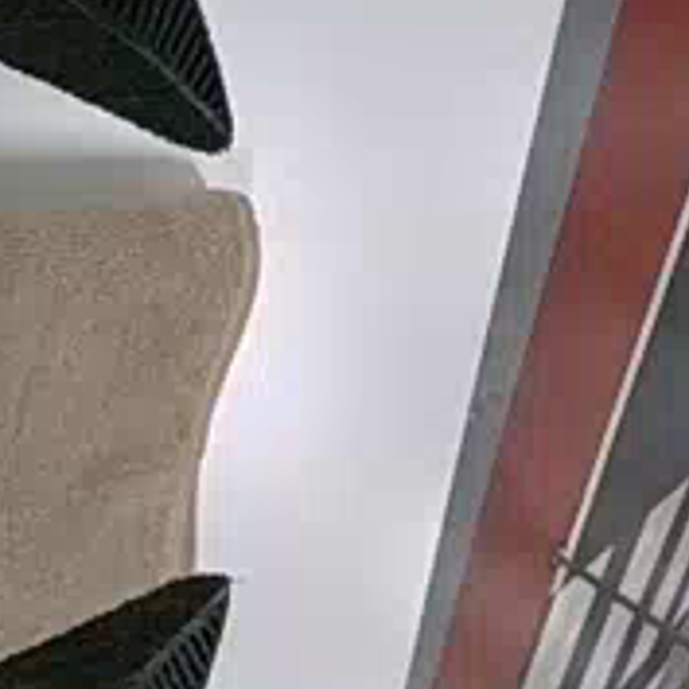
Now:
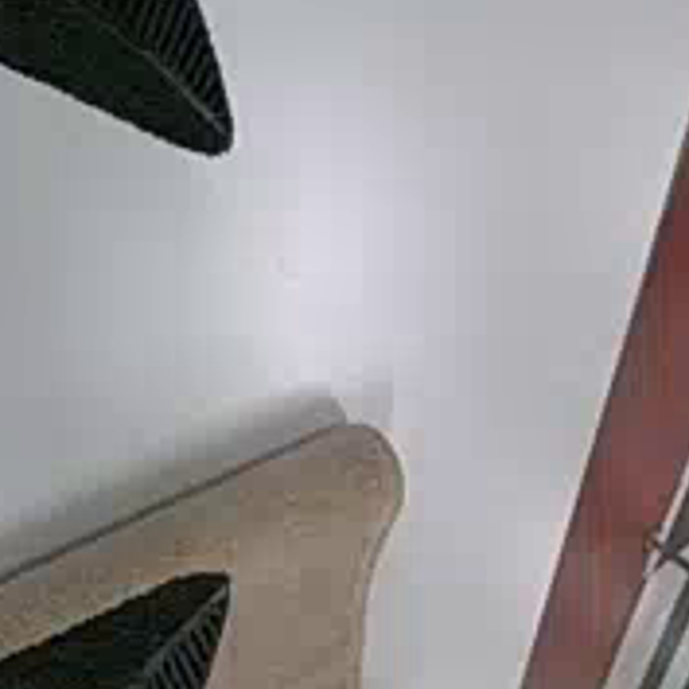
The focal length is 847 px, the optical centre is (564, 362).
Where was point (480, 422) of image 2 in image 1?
[333, 442]
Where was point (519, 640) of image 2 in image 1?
[396, 665]
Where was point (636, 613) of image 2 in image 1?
[545, 631]
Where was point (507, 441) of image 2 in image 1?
[366, 461]
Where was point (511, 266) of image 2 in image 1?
[355, 281]
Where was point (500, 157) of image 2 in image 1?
[333, 169]
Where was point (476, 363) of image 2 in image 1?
[324, 382]
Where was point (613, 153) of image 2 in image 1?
[458, 166]
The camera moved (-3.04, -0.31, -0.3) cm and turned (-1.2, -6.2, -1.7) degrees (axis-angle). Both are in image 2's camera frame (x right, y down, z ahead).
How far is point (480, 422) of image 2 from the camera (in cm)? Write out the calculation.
In image 1: (333, 442)
Lens distortion: small
Without the rotation = (333, 442) rotated by (1.2, 6.2, 1.7) degrees = (427, 417)
Parallax in x = 427 - 480 = -53 px
Pixels from centre = 427 - 564 = -137 px
Depth = (focal length * move right - pixels from centre * move ahead) / parallax = (847 * (-3.04) - (-137) * (-0.3)) / (-53) = (-2574.88 - 41.1) / (-53) = -2615.98 / (-53) = 49.4 cm
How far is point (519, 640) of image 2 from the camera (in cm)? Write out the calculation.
In image 1: (396, 665)
Lens distortion: small
Without the rotation = (396, 665) rotated by (1.2, 6.2, 1.7) degrees = (482, 637)
Parallax in x = 482 - 519 = -37 px
Pixels from centre = 482 - 564 = -82 px
Depth = (focal length * move right - pixels from centre * move ahead) / parallax = (847 * (-3.04) - (-82) * (-0.3)) / (-37) = (-2574.88 - 24.6) / (-37) = -2599.48 / (-37) = 70.3 cm
